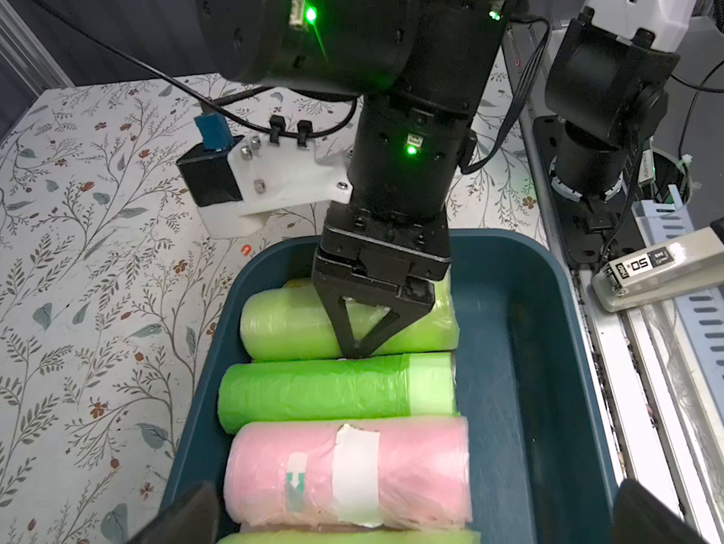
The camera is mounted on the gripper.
the green roll near (401, 385) approach depth from fingertips (centimetres) = 12.4
camera range to the dark teal storage box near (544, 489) (centimetres) = 26.9
the pink roll near (385, 472) side relative to gripper (left/right) = left
the pink roll near (385, 472) ahead of fingertips along the approach axis (centimetres) = 7.9
L/R of the dark teal storage box w.r.t. gripper = right
